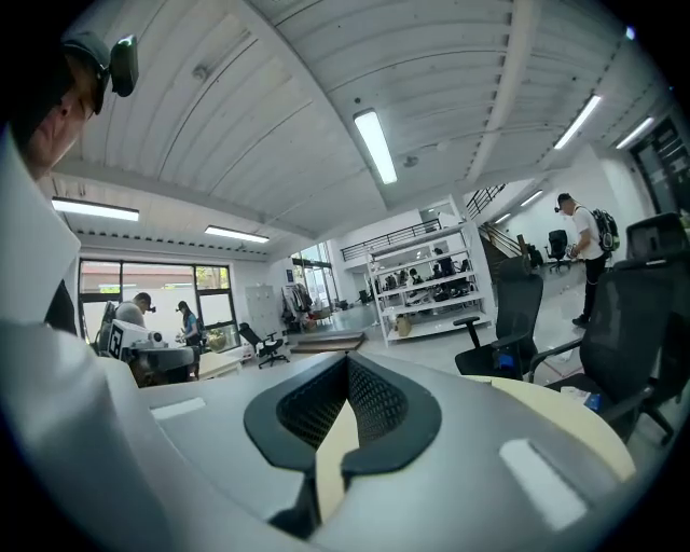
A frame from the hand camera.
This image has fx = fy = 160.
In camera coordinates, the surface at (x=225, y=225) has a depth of 2.55 meters.
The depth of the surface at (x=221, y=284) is 3.56 meters.
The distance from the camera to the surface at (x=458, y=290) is 2.79 meters.
